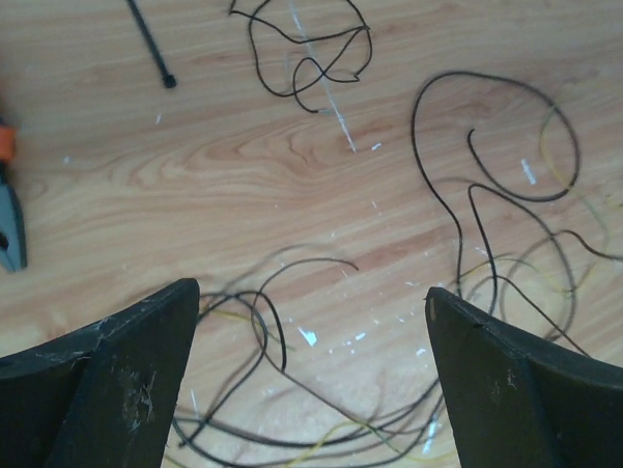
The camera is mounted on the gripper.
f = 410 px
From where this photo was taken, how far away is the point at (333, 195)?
31.7 centimeters
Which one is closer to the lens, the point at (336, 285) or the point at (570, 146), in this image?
the point at (336, 285)
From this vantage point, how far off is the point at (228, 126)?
29.4 centimeters
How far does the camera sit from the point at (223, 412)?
28.7 centimeters
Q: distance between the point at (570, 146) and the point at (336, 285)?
27.7 centimeters
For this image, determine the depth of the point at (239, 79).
29.8 centimeters
